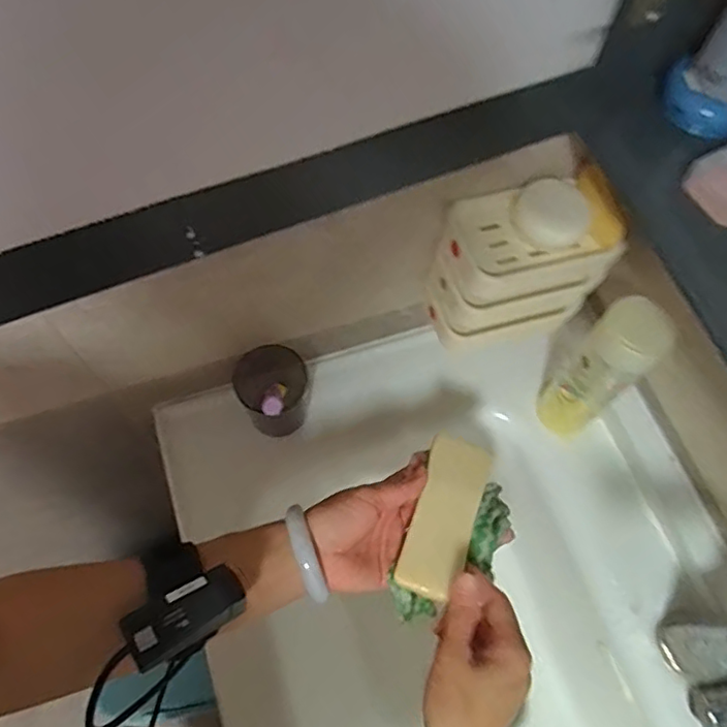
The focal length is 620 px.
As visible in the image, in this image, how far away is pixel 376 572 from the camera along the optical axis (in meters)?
0.472

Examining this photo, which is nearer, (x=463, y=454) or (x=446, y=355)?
(x=463, y=454)

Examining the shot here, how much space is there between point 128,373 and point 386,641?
1.535 ft

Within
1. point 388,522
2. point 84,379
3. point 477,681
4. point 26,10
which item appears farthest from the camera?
point 84,379

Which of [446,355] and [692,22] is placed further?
[446,355]

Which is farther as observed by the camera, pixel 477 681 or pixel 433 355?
pixel 433 355

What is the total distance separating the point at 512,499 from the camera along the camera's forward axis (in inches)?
26.61

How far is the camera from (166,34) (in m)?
0.306

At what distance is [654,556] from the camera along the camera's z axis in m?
0.618

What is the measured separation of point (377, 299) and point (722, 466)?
36.3 centimetres

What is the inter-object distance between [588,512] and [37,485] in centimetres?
61.6

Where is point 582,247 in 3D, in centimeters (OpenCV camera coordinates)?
(18.6, -9.8, 52.1)

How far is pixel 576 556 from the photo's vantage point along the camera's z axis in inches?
25.32

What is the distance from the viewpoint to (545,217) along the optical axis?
20.69 inches

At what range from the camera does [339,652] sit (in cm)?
78.4

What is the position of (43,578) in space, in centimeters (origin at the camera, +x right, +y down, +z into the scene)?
(-19.4, 13.1, 37.3)

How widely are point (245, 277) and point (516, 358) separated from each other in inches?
12.88

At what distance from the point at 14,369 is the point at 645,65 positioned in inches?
20.97

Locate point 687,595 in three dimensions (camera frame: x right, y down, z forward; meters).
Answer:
(0.321, 0.230, 0.611)

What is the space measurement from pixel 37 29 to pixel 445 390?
21.09 inches

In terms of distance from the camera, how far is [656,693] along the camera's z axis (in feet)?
1.908

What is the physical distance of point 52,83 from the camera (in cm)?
27.6

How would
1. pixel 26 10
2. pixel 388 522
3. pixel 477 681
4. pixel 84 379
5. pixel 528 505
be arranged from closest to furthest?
pixel 26 10 < pixel 477 681 < pixel 388 522 < pixel 84 379 < pixel 528 505
